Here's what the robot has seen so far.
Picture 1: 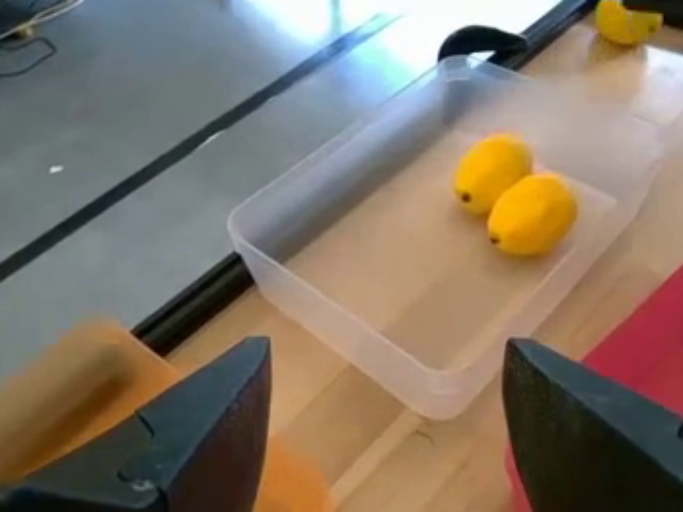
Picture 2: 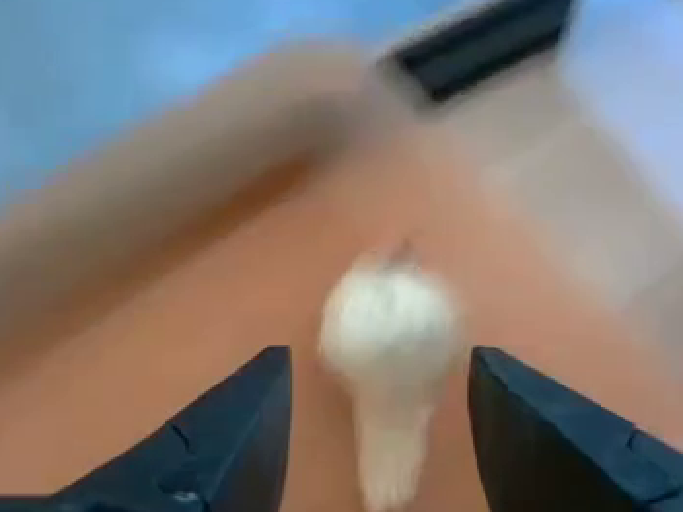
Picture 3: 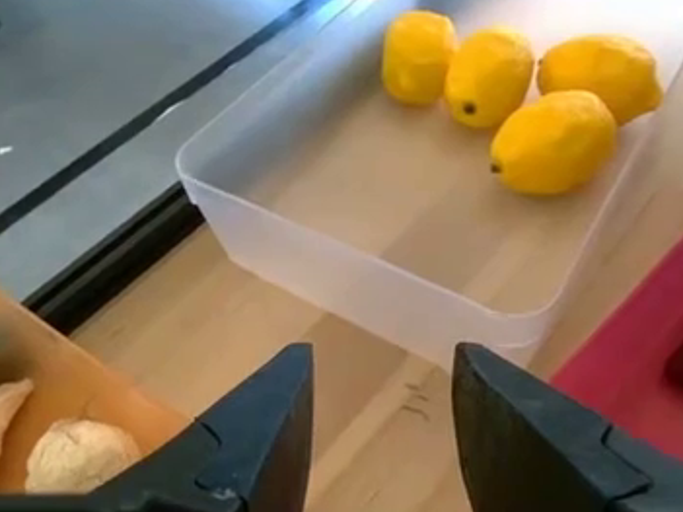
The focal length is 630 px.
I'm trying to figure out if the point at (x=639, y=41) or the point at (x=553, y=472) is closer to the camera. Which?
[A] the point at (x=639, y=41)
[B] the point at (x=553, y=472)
B
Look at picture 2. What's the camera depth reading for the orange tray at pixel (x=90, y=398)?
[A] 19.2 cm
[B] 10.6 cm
A
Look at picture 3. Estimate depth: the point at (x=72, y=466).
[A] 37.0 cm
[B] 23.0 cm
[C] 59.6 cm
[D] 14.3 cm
B
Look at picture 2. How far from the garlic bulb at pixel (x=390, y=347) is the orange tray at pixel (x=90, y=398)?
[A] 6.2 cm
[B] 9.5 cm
B
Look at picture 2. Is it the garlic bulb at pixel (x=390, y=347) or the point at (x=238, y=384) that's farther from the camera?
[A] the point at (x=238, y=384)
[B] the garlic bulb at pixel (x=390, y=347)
B
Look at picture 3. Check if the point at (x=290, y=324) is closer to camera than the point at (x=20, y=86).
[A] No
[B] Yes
B
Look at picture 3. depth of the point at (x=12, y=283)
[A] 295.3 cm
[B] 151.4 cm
B
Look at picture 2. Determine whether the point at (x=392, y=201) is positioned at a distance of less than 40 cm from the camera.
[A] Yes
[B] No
A
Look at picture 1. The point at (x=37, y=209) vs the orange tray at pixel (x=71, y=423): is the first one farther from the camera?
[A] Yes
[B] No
A
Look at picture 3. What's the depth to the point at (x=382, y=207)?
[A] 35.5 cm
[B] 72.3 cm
A
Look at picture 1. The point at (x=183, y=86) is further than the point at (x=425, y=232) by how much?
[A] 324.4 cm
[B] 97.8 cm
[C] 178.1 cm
C
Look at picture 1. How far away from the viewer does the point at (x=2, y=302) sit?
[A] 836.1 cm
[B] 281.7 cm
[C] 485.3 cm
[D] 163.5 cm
D
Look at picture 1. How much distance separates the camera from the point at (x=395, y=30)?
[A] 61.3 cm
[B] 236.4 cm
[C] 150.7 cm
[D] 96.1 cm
B
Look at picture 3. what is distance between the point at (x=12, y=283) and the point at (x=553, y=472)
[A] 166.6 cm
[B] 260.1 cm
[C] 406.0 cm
A
